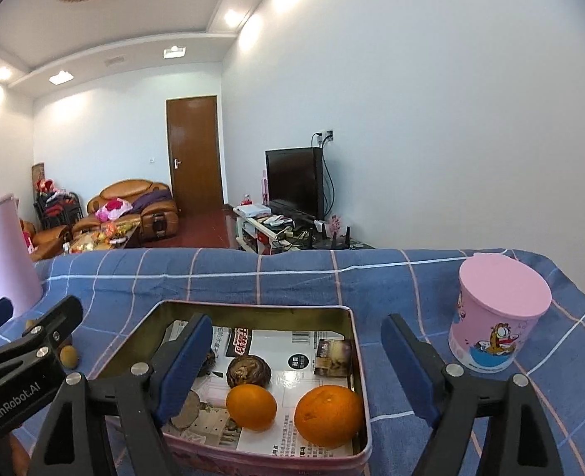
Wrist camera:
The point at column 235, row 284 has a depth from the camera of 29.2 cm.
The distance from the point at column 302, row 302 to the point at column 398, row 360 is 19.1 cm.
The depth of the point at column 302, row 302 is 27.4 cm.
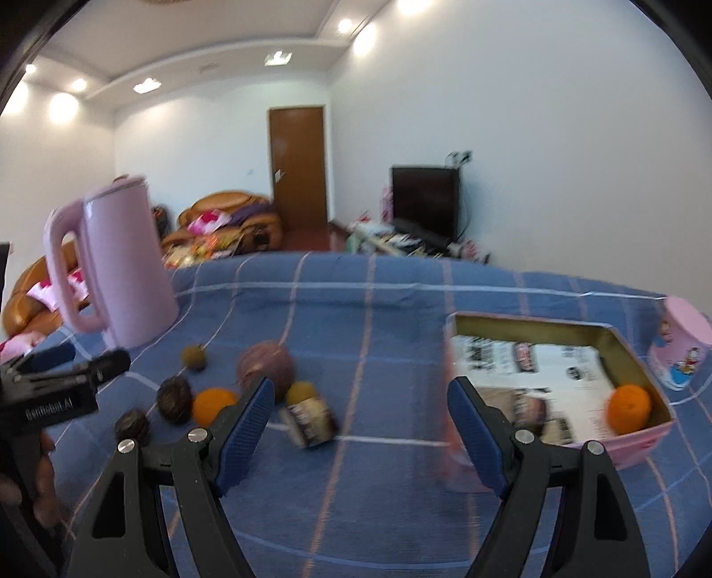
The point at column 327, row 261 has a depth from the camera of 33.6 cm.
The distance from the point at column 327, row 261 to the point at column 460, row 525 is 30.6 cm.
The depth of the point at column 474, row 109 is 116.5 cm.
